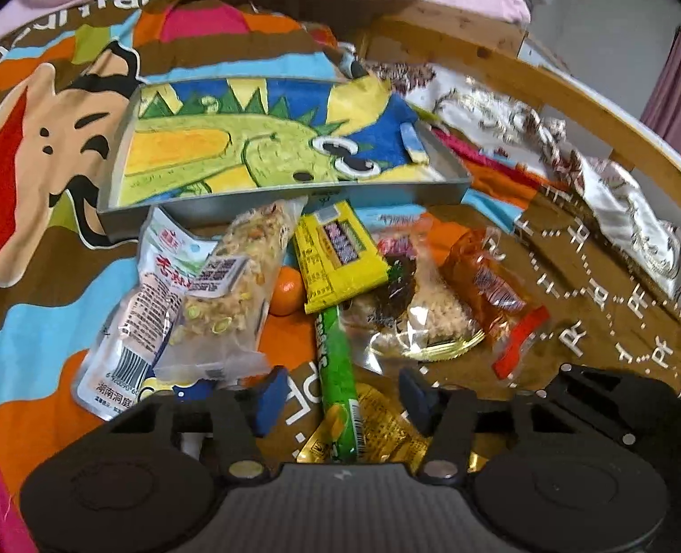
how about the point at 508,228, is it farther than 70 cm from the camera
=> No.
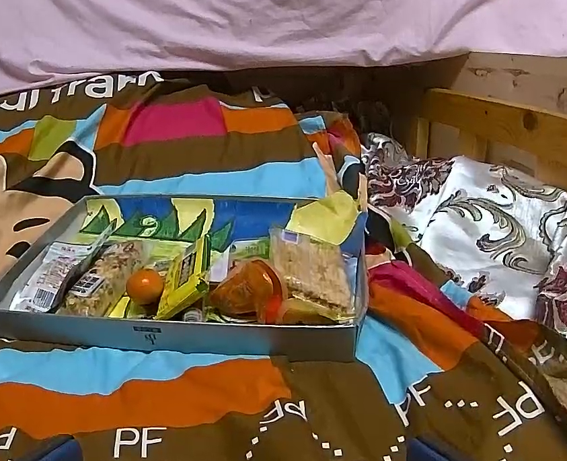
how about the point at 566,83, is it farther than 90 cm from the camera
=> No.
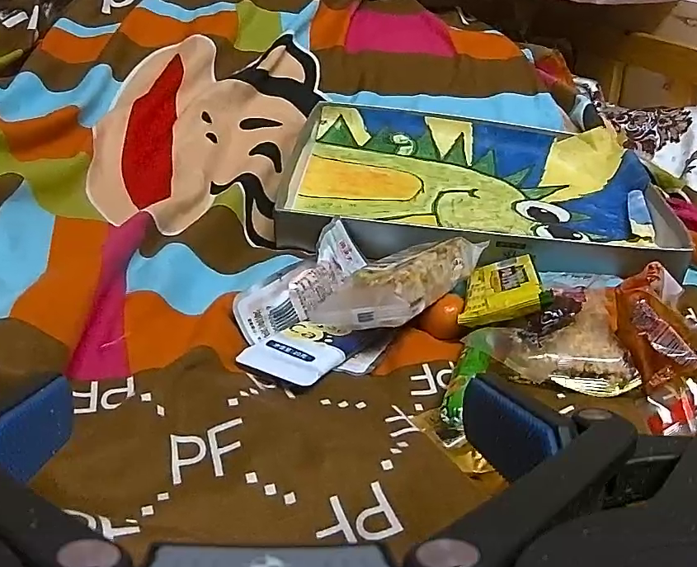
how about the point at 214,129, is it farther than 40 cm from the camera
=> Yes.
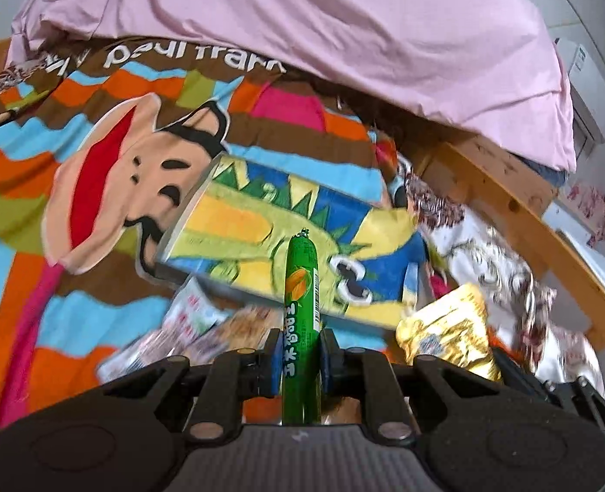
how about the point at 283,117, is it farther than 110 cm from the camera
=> No.
